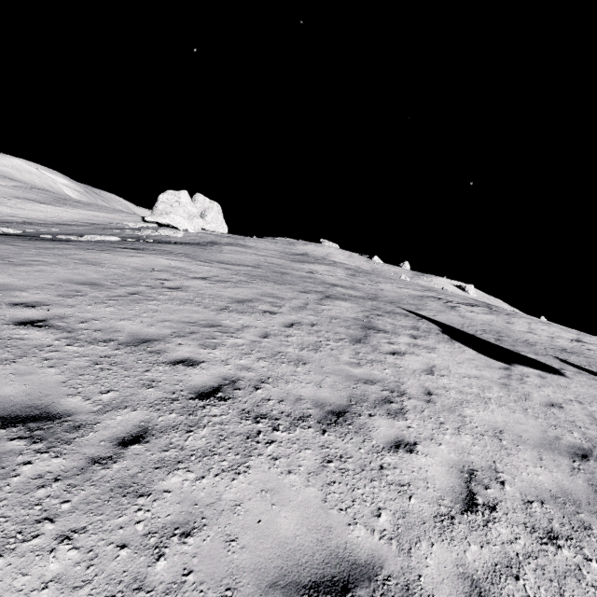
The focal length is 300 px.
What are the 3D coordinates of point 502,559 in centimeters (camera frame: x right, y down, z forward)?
(230, 294, 337)

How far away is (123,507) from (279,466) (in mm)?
1760

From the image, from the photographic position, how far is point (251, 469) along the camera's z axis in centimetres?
376

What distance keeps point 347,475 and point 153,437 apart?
2615 millimetres

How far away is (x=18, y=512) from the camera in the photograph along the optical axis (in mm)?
2727

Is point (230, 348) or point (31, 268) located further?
point (31, 268)

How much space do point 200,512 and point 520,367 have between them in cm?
1121

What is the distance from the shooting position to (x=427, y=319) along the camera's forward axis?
1460 centimetres

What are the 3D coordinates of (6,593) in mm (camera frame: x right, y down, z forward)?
(-2153, 2181, 2205)

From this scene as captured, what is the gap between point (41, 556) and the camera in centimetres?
246

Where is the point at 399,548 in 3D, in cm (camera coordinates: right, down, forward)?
(109, 270, 322)

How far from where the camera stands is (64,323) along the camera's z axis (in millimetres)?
6211

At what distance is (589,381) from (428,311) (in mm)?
7384

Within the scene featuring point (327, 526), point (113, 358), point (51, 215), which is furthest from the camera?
point (51, 215)

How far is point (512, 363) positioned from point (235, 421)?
10.4 metres

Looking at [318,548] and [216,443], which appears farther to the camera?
[216,443]

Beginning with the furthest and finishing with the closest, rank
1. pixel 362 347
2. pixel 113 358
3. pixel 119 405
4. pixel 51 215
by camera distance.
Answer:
pixel 51 215
pixel 362 347
pixel 113 358
pixel 119 405

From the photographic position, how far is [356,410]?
549 centimetres

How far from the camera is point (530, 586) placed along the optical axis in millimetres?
3150

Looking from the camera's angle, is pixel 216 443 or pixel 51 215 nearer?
pixel 216 443

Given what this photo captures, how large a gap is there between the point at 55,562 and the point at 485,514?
186 inches

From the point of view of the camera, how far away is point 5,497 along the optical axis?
282 centimetres

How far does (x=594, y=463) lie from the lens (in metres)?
5.62
